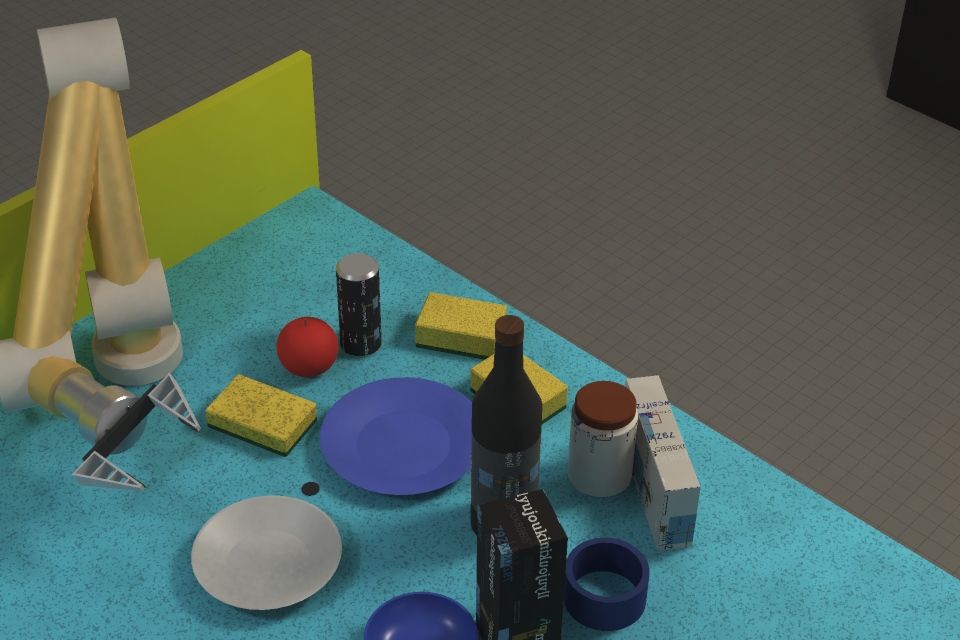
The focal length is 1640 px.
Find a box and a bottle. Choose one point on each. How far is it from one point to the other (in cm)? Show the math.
Box: at (663, 468), depth ~ 181.8 cm
Bottle: at (505, 424), depth ~ 173.7 cm
Gap across the image ~ 18.4 cm
Depth gap = 181.8 - 173.7 = 8.1 cm
Distance = sqrt(gap across the image**2 + depth gap**2) = sqrt(18.4**2 + 8.1**2) = 20.1 cm
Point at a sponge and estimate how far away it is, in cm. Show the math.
Pixel: (458, 325)
Edges: (454, 353), (464, 298)
Apparent size = sqrt((464 - 454)**2 + (353 - 298)**2) = 56 px
True size ~ 7.5 cm
Distance from the camera = focal length * true size / apparent size = 1640 * 7.5 / 56 = 219.6 cm
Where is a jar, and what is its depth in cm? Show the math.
Pixel: (602, 439)
Edges: (599, 496), (606, 381)
Apparent size = sqrt((606 - 599)**2 + (496 - 381)**2) = 115 px
True size ~ 13.8 cm
Distance from the camera = focal length * true size / apparent size = 1640 * 13.8 / 115 = 196.8 cm
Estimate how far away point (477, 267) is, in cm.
352.9
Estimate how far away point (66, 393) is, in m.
1.871
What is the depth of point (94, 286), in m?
1.982
